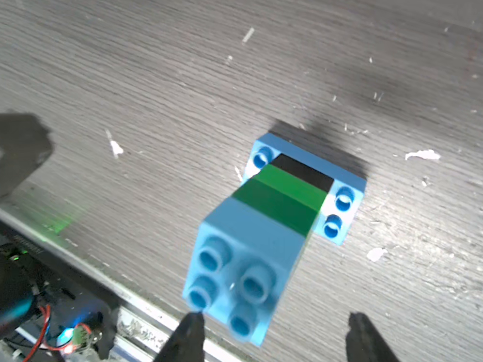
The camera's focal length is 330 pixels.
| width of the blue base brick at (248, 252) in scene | 3.1 centimeters. |
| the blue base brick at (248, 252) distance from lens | 10.3 centimeters. |
